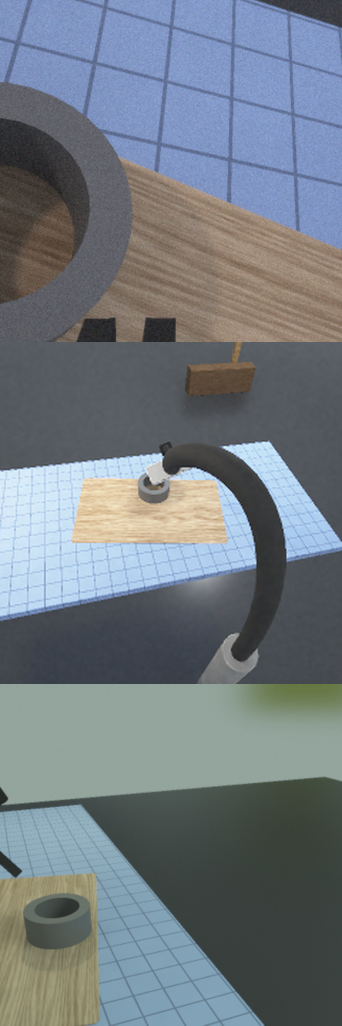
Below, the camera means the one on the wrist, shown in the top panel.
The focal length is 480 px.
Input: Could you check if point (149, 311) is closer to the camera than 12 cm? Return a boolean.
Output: false
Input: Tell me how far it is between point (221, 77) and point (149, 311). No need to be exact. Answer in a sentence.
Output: From point (221, 77) to point (149, 311) it is 16 cm.
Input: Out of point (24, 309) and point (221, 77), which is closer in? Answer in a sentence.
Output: Depth-wise, of point (24, 309) and point (221, 77), the nearer is point (24, 309).
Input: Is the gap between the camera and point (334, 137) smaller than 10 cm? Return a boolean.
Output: false
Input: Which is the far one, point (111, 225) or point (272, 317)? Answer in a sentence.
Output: In this photo, of point (111, 225) and point (272, 317), the more distant one is point (272, 317).
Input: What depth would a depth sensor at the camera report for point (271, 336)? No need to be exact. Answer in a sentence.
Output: The distance from the camera to point (271, 336) is 25 cm.
